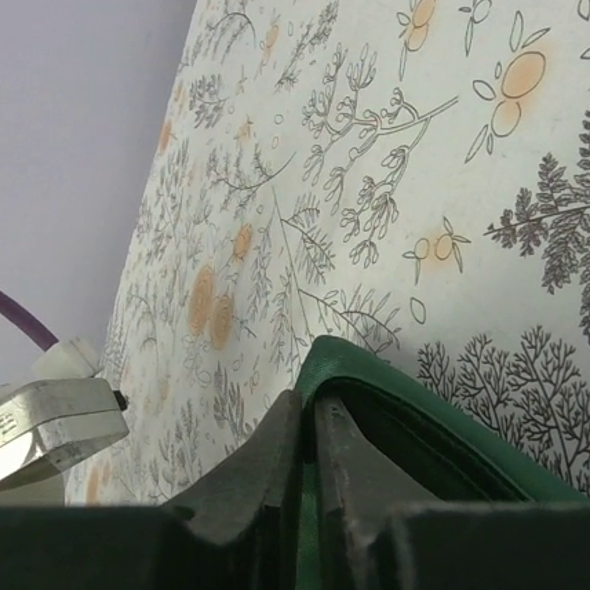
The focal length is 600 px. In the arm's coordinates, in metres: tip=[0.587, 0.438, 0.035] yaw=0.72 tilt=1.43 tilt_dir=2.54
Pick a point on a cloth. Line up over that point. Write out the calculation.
Cloth: at (543, 190)
Spot straight below the gripper: (386, 415)
Gap right in the image ≈ 0.060 m
Gap up in the image ≈ 0.034 m
Image right, in the arm's axes = (cos(yaw), sin(yaw)) = (cos(0.72), sin(0.72)) = (0.752, 0.659)
Image up, in the arm's axes = (-sin(yaw), cos(yaw)) = (-0.659, 0.752)
Move = gap right × image right + gap up × image up = 0.060 × (0.752, 0.659) + 0.034 × (-0.659, 0.752) = (0.023, 0.065) m
New position = tip + move = (0.587, 0.438) + (0.023, 0.065) = (0.610, 0.503) m
Length of the move = √(0.023² + 0.065²) = 0.069 m
Lined up before the move (within 0.02 m)? 0.069 ≥ 0.02, so no
